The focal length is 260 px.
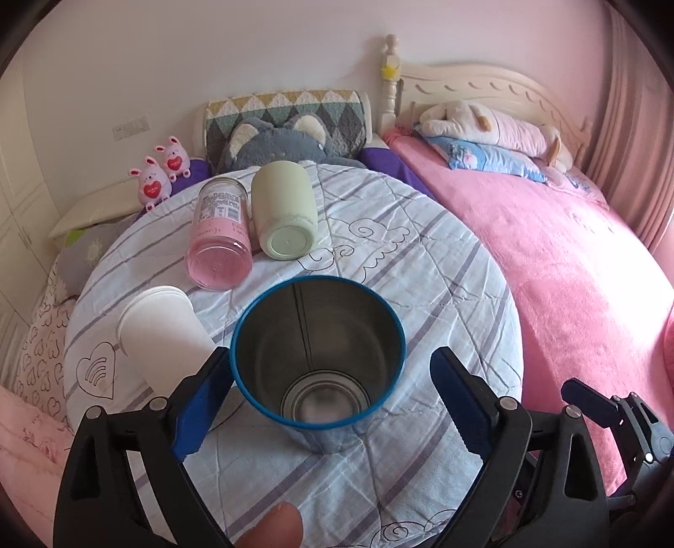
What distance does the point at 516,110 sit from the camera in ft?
3.203

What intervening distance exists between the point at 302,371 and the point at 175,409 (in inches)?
3.48

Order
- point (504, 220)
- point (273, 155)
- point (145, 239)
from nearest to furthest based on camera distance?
point (145, 239) < point (504, 220) < point (273, 155)

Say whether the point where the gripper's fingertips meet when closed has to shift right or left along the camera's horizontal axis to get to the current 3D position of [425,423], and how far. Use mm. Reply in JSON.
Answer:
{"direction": "right", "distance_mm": 69}

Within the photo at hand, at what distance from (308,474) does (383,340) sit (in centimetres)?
11.3

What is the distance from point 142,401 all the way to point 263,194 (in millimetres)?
238

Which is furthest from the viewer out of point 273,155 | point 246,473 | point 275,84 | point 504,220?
point 275,84

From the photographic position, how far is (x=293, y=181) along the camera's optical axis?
27.6 cm

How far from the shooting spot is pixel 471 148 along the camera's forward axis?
880 mm

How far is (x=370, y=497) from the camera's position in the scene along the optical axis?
123 mm

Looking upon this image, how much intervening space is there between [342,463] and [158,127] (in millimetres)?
1493

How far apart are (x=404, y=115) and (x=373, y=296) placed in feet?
4.225

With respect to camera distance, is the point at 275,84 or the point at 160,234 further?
the point at 275,84

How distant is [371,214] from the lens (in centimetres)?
34.0

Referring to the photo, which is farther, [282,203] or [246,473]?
[282,203]

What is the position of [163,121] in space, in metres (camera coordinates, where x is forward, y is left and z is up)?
(0.929, 0.843, 0.786)

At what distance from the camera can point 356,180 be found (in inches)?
16.00

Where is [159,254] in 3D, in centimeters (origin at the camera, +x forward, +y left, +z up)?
(28.2, 22.1, 3.0)

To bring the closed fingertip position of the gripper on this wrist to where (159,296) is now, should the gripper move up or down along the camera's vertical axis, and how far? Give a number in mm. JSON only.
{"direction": "up", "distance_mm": 22}

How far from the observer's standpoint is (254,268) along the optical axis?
10.63 inches

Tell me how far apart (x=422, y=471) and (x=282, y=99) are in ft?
3.876

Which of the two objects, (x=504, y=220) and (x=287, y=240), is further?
(x=504, y=220)

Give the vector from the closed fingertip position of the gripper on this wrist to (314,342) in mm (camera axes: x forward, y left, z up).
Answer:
(4, 9, 0)

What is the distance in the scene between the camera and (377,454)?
145 mm

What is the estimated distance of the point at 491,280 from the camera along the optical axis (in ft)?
0.851

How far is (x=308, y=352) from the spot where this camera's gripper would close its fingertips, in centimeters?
1.5

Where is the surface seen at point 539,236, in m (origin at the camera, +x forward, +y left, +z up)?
(0.586, -0.628, 0.123)
